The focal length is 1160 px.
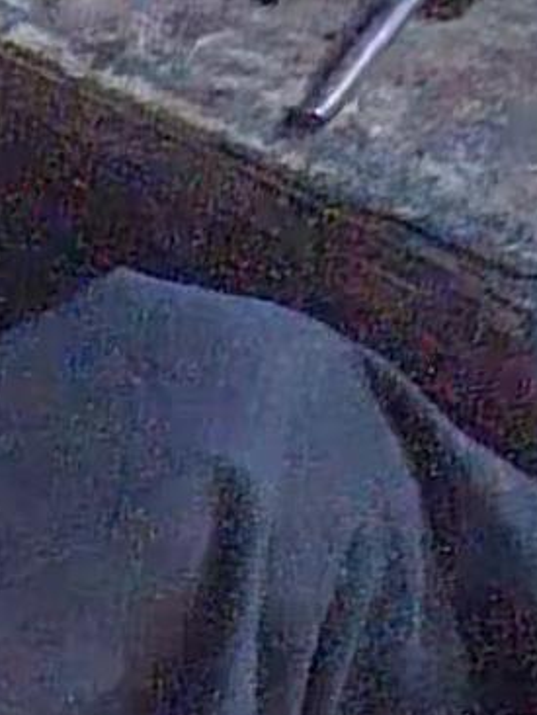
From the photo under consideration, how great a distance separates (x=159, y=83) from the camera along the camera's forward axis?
1.563 feet

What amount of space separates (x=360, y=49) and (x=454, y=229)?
0.298 ft

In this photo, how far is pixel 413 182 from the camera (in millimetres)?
438

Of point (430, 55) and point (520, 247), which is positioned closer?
point (520, 247)

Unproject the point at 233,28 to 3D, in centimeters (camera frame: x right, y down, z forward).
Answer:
(-1.6, -13.3, 49.8)

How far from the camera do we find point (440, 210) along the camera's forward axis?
0.430m

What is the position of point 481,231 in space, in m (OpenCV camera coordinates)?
(0.073, -0.043, 0.426)

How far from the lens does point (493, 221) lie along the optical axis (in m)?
0.428

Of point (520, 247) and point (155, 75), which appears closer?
point (520, 247)

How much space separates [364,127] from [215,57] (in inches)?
2.78

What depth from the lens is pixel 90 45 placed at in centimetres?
48.4

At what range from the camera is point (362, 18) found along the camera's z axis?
1.626 feet

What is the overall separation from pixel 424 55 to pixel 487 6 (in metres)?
0.039

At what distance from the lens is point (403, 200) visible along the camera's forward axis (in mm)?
434

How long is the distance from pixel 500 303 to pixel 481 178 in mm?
46

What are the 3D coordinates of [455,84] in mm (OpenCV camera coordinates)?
(71, -104, 481)

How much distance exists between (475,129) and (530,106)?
0.028 metres

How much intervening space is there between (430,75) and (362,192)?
0.072m

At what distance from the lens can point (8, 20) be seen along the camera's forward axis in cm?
49.7

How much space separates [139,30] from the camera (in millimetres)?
477
